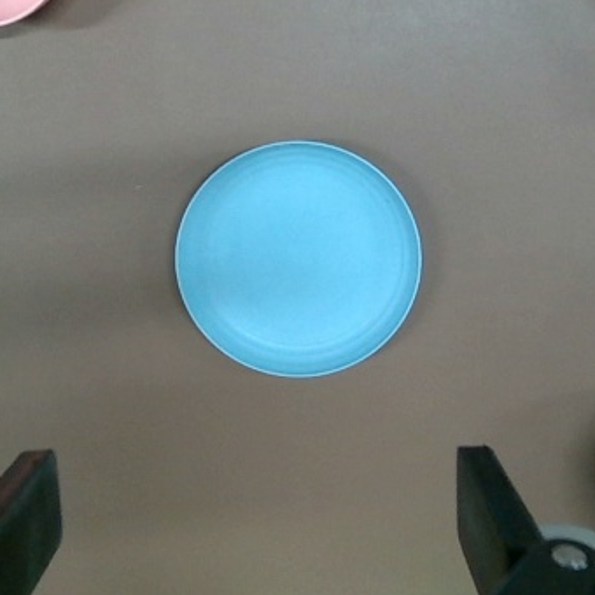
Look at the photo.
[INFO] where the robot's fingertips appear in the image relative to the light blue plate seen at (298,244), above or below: below
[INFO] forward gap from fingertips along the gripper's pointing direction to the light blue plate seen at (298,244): 15.8 inches
